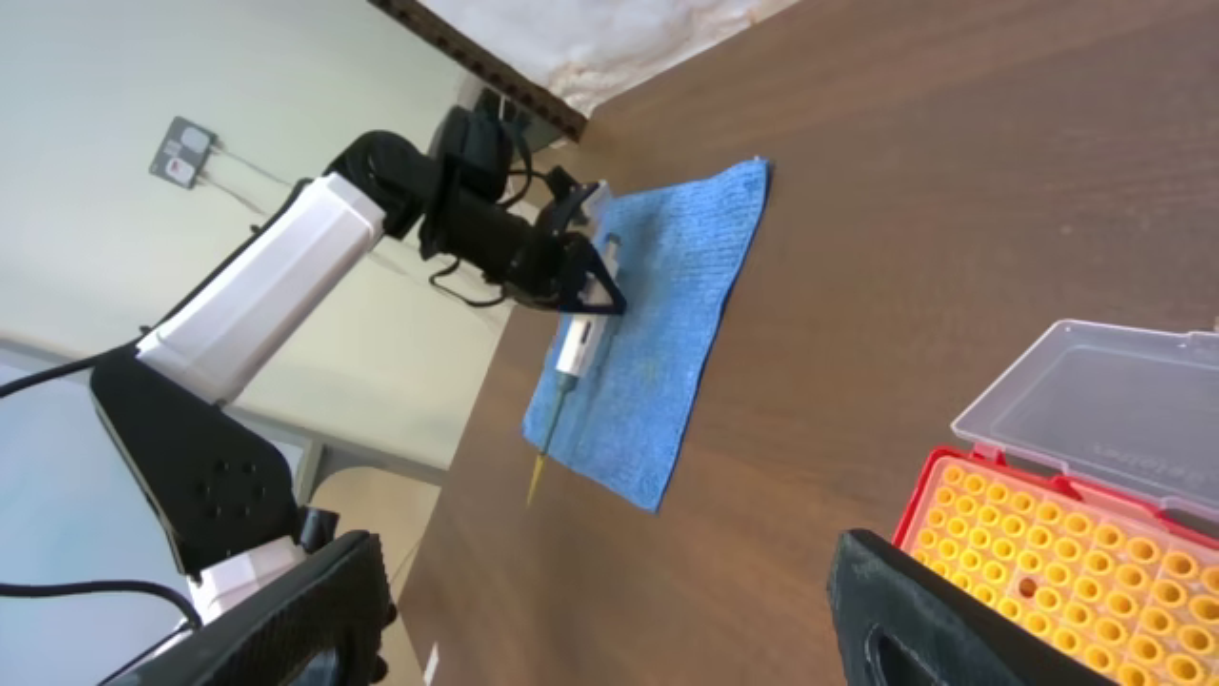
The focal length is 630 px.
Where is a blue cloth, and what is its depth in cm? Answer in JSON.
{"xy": [686, 286], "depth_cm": 56.2}
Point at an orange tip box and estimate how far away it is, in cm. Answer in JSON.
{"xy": [1067, 553], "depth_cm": 21.1}
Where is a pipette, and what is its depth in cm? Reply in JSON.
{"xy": [579, 343], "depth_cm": 65.0}
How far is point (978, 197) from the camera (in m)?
0.353
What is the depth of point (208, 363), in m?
0.390
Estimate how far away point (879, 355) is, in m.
0.371
